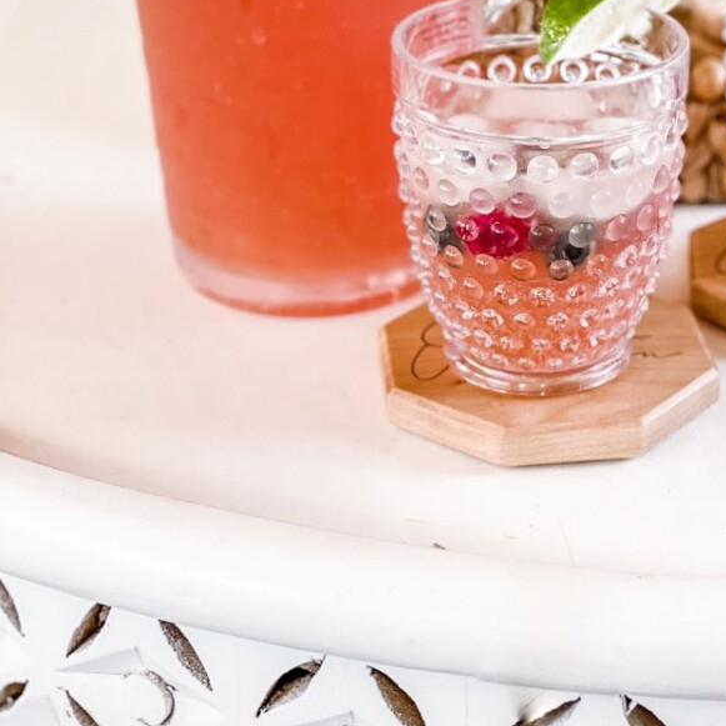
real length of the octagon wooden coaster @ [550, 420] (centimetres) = 9.9
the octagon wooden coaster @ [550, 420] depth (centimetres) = 79.8
